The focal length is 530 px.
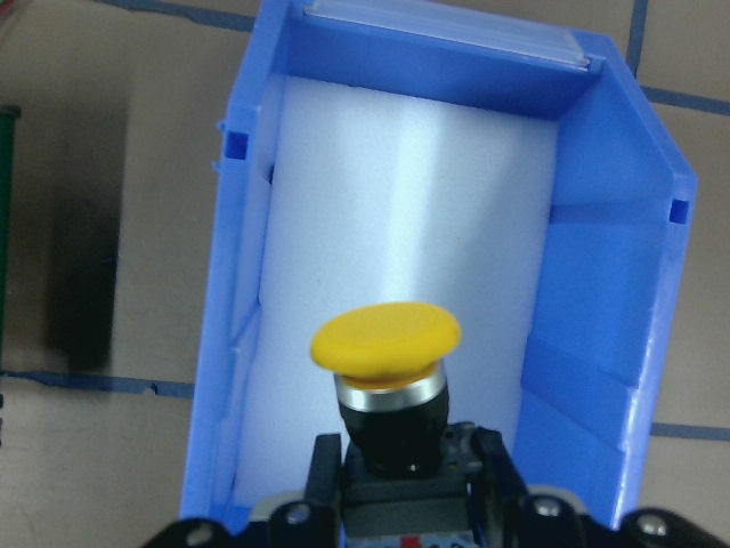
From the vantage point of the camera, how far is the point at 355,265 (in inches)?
12.86

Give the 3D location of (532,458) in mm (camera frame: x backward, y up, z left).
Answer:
(-325, -113, -101)

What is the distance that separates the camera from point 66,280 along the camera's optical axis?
33.3 centimetres

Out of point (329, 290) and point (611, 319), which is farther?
point (329, 290)

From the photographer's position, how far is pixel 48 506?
1.134ft

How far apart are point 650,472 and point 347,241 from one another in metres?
0.290

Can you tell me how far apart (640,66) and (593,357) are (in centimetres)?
22.2

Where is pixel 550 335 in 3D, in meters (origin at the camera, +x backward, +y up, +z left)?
(-0.322, -0.037, -0.111)

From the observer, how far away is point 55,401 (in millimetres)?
339

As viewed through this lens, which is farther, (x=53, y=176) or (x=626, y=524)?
(x=53, y=176)

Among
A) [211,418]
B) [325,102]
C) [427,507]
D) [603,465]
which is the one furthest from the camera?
[325,102]

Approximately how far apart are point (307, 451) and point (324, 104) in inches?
8.36

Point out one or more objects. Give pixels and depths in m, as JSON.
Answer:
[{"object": "yellow-capped button", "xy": [388, 344], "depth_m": 0.142}]

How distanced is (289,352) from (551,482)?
0.170 meters

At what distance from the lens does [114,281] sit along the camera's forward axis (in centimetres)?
33.7

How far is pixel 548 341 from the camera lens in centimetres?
32.2

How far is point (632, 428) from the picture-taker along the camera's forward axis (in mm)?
246

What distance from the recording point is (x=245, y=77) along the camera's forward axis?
0.220 meters
